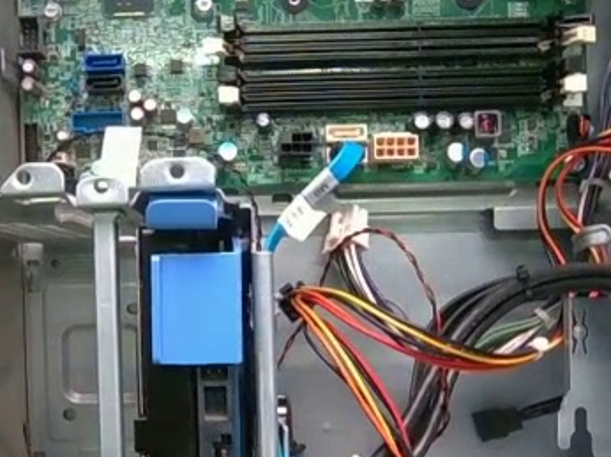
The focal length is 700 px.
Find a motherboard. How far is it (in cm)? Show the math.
Pixel: (264, 11)
Edges: (20, 22), (564, 22)
Size in pixels = 564 - 20 = 544 px
Actual size ≈ 22.9 cm
Distance = focal length · actual size / size in pixels = 700 · 22.9 / 544 = 29.5 cm
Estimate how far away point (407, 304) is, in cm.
31.4
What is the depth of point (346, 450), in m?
0.319
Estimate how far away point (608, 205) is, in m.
0.278
